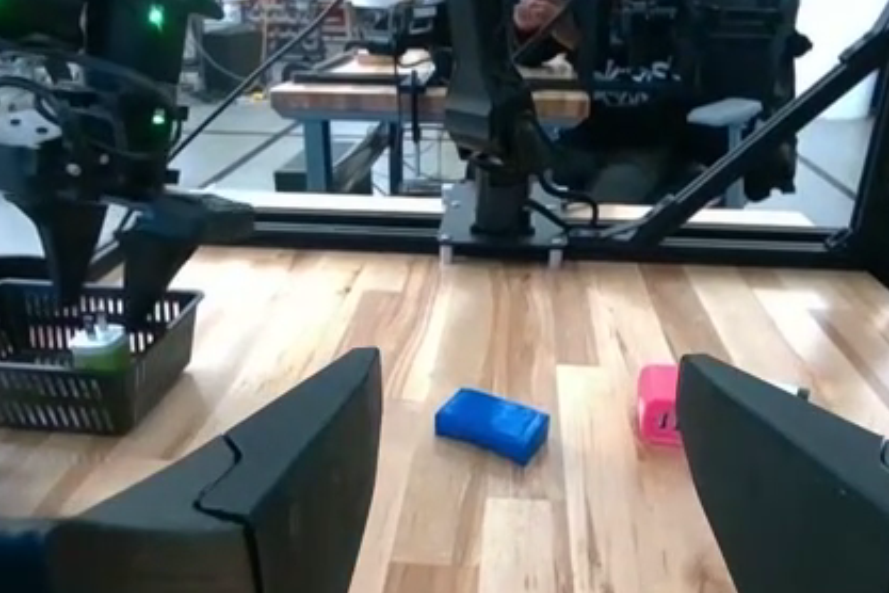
Prompt: How much farther forward along the tool axis is the pink charger at [657, 382] than the fingertips?
1: 51.3 cm 2: 27.6 cm
Response: 2

Prompt: lateral offset of the pink charger at [657, 382] from the gripper fingers?
1: left by 10.0 cm 2: right by 10.0 cm
Response: 2

